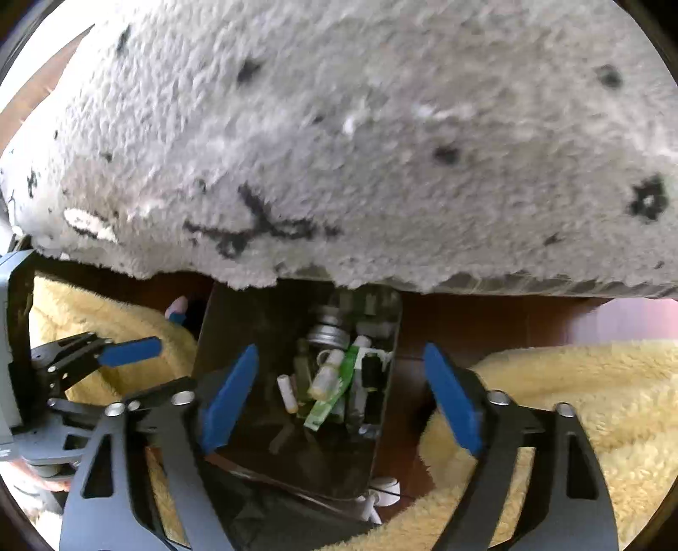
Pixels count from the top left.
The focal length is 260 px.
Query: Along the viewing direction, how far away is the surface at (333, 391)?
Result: 14.0 inches.
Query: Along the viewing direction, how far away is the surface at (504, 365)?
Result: 7.9 inches.
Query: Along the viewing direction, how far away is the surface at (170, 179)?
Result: 4.0 inches.
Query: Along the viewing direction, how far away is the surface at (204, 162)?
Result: 3.5 inches.
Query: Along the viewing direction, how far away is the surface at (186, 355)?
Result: 13.4 inches.
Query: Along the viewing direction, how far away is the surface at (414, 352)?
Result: 16.6 inches.
